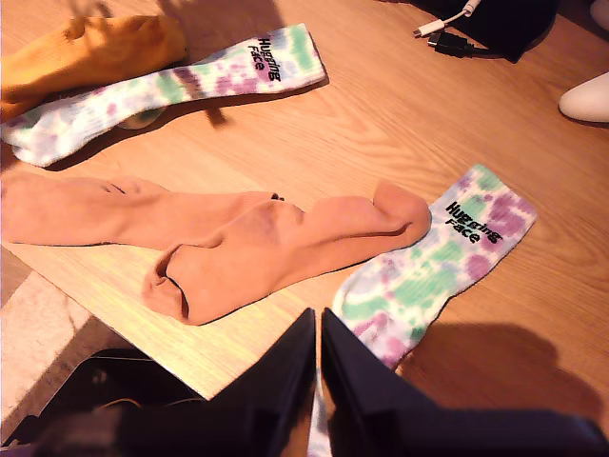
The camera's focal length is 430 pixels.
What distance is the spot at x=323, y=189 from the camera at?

about 40.8 cm

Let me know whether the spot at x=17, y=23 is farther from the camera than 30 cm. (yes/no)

yes

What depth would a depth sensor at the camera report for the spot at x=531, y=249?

about 39.5 cm

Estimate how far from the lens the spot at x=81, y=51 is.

about 39.7 cm

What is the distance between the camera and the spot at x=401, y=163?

about 41.7 cm

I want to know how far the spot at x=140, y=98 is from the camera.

about 38.7 cm

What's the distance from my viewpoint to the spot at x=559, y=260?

about 39.2 cm

